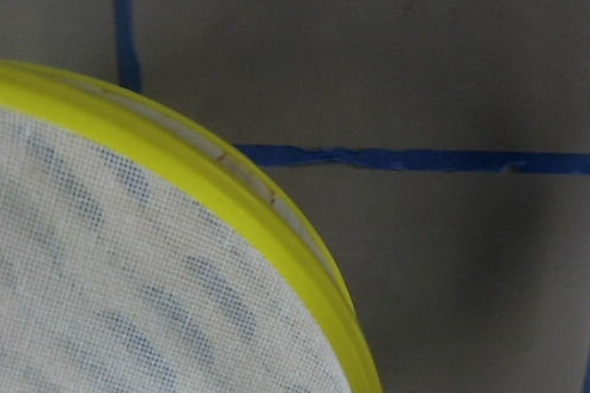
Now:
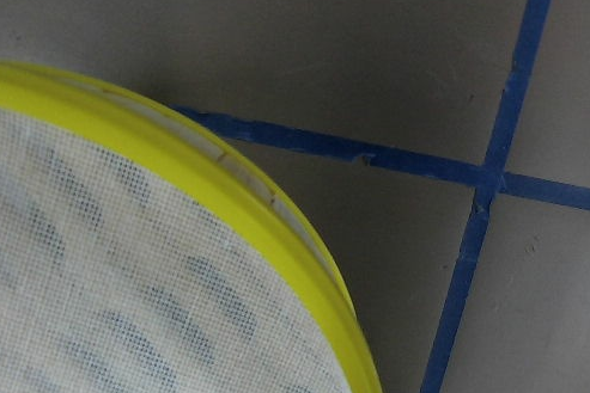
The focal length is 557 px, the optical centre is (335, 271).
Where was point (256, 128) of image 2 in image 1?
[407, 155]
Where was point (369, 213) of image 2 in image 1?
[521, 217]
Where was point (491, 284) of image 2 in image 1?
out of view
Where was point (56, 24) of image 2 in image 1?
[211, 89]
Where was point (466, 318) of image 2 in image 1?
out of view
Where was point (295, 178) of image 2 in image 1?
[447, 196]
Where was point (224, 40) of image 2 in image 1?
[370, 77]
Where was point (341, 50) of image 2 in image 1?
[481, 69]
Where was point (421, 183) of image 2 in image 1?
[569, 181]
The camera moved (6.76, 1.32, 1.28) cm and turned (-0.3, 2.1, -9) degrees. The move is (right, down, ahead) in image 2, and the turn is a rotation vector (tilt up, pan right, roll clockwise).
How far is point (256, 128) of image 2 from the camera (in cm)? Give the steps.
Match in image 1: (407, 155)
Lens distortion: small
With the camera's turn undone = (407, 155) rotated by (0.3, -2.1, 9) degrees = (404, 164)
Parallax in x = 404 - 256 = 148 px
Pixels from centre = 404 - 335 = 69 px
Depth = (focal length * move right - pixels from centre * move ahead) / parallax = (557 * 6.76 - 69 * 1.28) / 148 = (3765.32 - 88.32) / 148 = 3677 / 148 = 24.8 cm
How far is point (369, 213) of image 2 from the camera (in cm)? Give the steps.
Match in image 1: (521, 217)
Lens distortion: small
With the camera's turn undone = (521, 217) rotated by (0.3, -2.1, 9) degrees = (505, 243)
Parallax in x = 505 - 369 = 136 px
Pixels from centre = 505 - 335 = 170 px
Depth = (focal length * move right - pixels from centre * move ahead) / parallax = (557 * 6.76 - 170 * 1.28) / 136 = (3765.32 - 217.6) / 136 = 3547.72 / 136 = 26.1 cm
